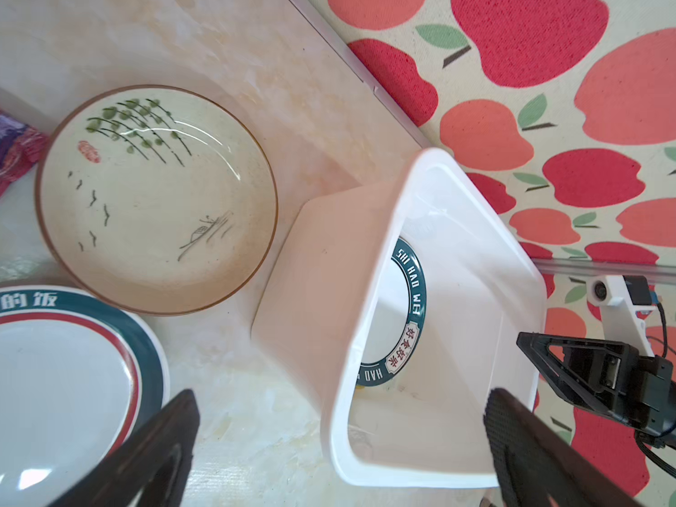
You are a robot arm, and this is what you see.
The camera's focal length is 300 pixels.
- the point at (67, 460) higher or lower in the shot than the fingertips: lower
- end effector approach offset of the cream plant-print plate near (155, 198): 185 millimeters
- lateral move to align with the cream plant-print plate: 165 millimeters to the left
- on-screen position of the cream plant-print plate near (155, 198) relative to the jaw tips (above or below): above
